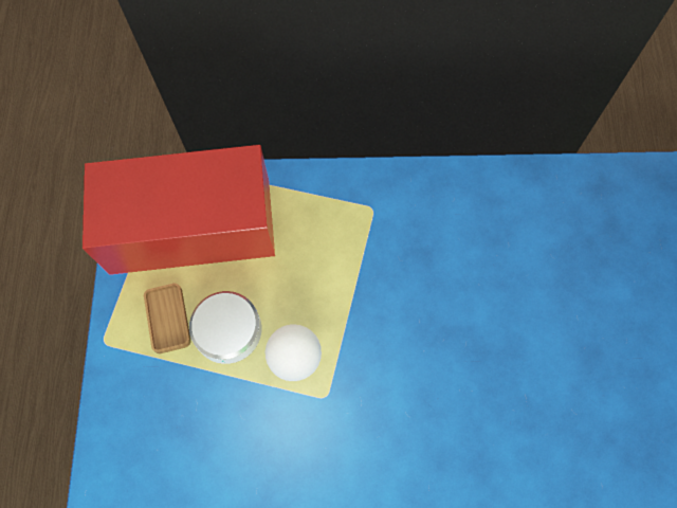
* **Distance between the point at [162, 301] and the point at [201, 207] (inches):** 5.6 inches
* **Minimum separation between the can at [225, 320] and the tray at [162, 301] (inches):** 0.2 inches
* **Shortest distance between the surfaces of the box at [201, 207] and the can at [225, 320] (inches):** 2.0 inches
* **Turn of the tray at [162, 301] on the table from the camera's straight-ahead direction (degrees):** 12°
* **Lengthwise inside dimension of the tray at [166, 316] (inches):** 3.1 inches
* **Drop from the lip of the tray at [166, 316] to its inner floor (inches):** 0.3 inches
